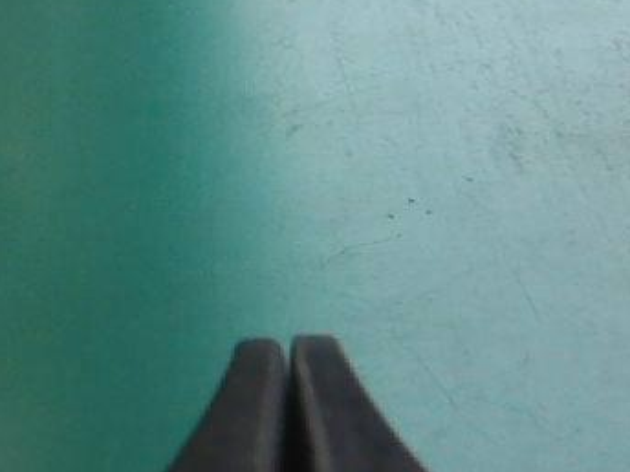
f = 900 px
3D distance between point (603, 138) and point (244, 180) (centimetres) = 16.7
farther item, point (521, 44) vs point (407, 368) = point (521, 44)
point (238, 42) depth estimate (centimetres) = 50.5
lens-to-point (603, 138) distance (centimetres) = 42.3
